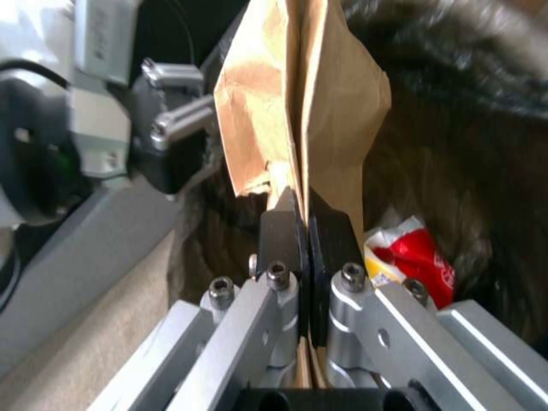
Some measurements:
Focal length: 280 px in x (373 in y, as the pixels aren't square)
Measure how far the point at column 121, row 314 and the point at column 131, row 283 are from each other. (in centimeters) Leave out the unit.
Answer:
6.3
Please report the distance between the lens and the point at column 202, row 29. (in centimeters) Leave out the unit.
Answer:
59.2
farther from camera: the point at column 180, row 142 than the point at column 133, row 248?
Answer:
nope
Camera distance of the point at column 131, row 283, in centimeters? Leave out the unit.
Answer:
75.3
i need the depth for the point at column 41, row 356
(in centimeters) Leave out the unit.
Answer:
81.1
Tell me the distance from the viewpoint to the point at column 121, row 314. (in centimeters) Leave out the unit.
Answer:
73.1
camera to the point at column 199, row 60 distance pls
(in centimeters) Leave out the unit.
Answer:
61.9
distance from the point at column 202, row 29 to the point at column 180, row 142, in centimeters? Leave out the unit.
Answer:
48.1
